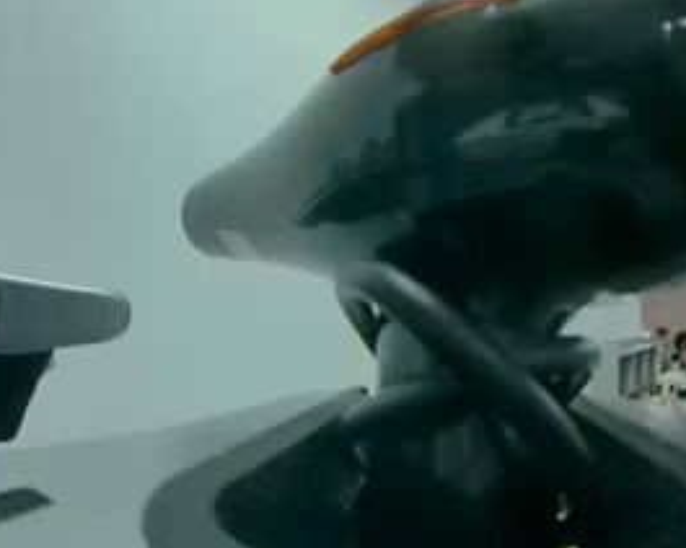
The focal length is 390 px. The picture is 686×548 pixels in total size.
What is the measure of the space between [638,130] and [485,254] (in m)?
0.040

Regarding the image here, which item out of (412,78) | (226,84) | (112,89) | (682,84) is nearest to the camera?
(682,84)

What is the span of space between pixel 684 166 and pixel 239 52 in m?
0.869

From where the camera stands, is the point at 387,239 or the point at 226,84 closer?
the point at 387,239

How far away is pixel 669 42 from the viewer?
0.045 m

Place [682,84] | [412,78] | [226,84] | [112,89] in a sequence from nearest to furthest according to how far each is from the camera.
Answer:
[682,84]
[412,78]
[112,89]
[226,84]

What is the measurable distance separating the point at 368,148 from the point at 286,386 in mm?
787

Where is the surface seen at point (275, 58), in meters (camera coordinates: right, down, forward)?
(-0.168, -0.457, 0.794)

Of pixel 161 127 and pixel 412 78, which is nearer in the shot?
pixel 412 78

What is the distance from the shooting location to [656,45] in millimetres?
46

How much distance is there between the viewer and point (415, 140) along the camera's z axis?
0.075 m

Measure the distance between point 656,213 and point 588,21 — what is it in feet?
0.131

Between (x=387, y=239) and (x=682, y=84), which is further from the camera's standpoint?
(x=387, y=239)

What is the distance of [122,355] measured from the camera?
656 millimetres

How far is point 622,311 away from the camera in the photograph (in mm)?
2027

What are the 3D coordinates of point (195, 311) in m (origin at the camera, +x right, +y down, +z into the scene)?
(-0.262, 0.069, 0.726)

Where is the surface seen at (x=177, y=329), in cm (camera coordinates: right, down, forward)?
(-28.9, 10.0, 70.9)

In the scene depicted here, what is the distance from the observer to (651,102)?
4.9 centimetres

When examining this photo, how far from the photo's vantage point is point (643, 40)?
4.7 centimetres

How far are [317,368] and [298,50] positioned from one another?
27.53 inches

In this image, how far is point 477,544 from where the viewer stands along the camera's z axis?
8.4 cm

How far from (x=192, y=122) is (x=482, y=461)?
2.541ft

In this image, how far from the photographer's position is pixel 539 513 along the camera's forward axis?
8.1cm
